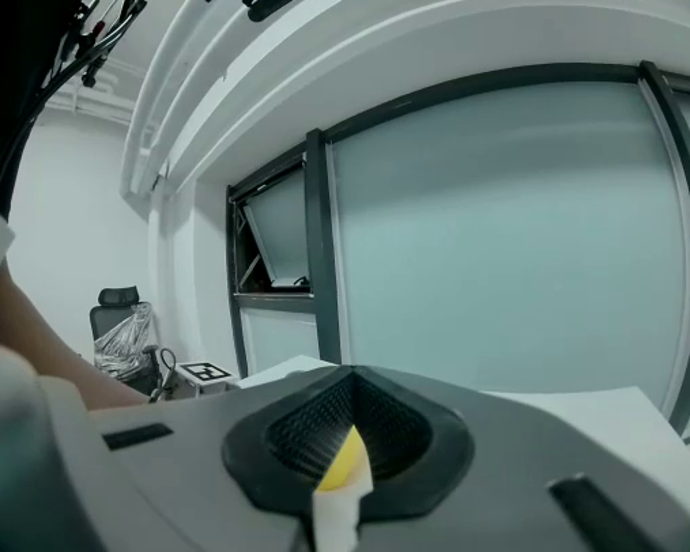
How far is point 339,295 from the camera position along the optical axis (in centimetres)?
95.0

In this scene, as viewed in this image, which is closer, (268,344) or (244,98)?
(244,98)

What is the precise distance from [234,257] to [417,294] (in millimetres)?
1175

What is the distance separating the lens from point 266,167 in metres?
1.071

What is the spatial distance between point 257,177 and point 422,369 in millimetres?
1336

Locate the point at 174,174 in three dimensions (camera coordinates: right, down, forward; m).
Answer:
(-1.329, -0.770, 1.232)

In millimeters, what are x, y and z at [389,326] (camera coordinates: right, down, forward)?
(188, 216, 843)

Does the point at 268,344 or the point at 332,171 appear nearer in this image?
the point at 332,171

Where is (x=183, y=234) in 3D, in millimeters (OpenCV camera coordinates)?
(-1129, -277, 1209)

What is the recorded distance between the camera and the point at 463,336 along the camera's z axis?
68.0 cm

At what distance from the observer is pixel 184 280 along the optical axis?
1.216m

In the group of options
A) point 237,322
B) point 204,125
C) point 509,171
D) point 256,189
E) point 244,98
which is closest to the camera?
point 509,171

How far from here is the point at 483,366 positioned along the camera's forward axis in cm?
64.4

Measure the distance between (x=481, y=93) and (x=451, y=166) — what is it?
332 millimetres

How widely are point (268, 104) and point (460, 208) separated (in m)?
0.860

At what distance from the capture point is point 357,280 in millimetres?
909

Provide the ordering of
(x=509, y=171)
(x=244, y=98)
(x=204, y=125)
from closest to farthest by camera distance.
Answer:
(x=509, y=171) < (x=244, y=98) < (x=204, y=125)

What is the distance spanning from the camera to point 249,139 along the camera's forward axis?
0.816 m

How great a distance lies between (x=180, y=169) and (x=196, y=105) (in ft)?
2.402

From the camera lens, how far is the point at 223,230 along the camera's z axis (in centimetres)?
127.4

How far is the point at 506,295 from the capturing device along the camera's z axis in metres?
0.585

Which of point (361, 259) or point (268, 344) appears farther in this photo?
point (268, 344)

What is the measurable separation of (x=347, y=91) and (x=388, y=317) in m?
0.904
